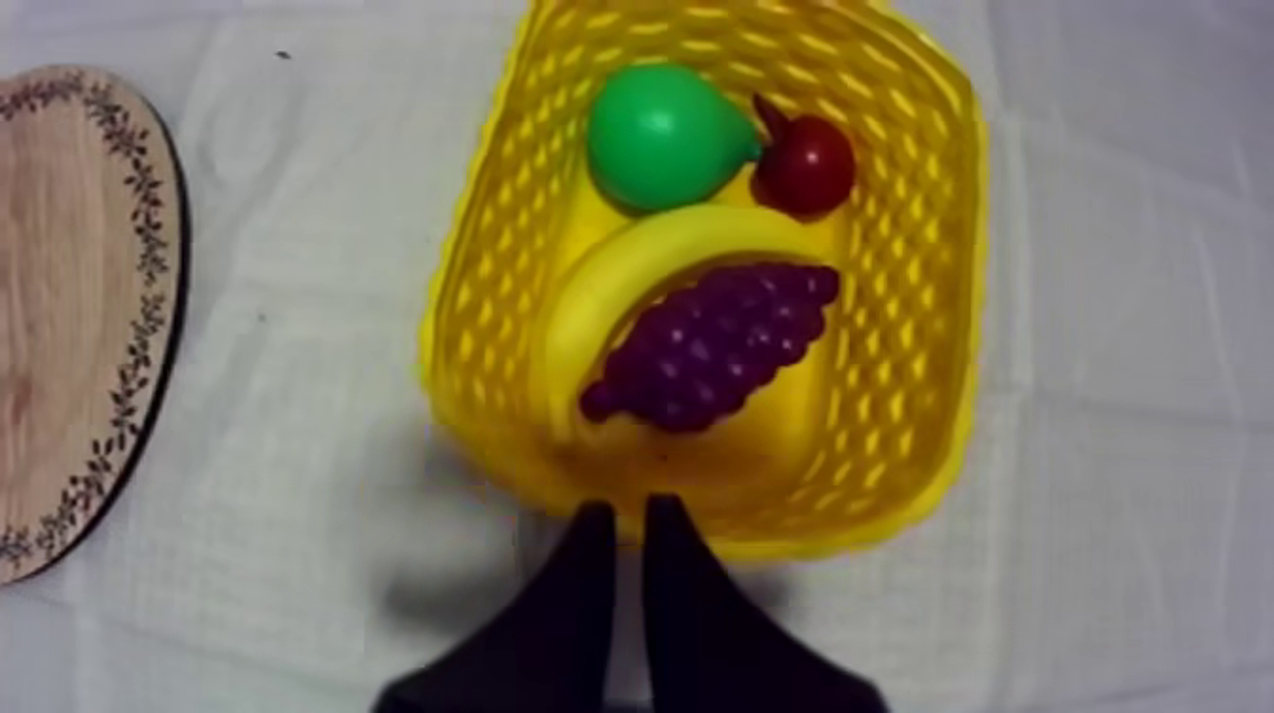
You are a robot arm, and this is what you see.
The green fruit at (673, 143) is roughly 0.064 meters across.
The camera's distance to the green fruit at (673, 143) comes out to 0.292 meters.
